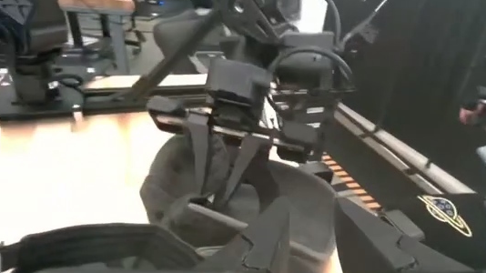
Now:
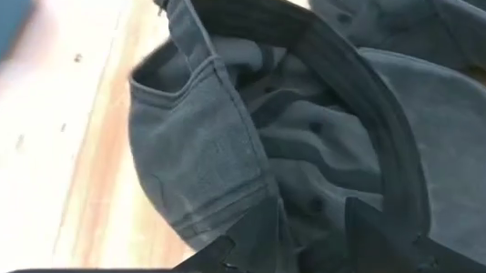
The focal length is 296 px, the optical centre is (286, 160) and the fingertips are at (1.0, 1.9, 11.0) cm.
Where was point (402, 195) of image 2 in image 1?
out of view
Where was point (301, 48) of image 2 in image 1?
[148, 252]
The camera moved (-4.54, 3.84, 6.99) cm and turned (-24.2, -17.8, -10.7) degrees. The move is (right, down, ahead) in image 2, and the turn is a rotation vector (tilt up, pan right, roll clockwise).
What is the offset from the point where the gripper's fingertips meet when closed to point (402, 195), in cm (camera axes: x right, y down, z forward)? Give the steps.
In image 1: out of view, so can't triangulate
Estimated depth ≈ 19.0 cm
Right of the camera = (x - centre x) * depth / focal length = (402 - 286) * 19.0 / 296 = 7.4 cm
Down from the camera = (y - centre y) * depth / focal length = (195 - 160) * 19.0 / 296 = 2.2 cm
Offset = (right, down, depth) - fingertips = (7.4, 2.2, 19.0) - (1.0, 1.9, 11.0) = (6.4, 0.3, 8.0) cm
Is that point where the fingertips would close? no
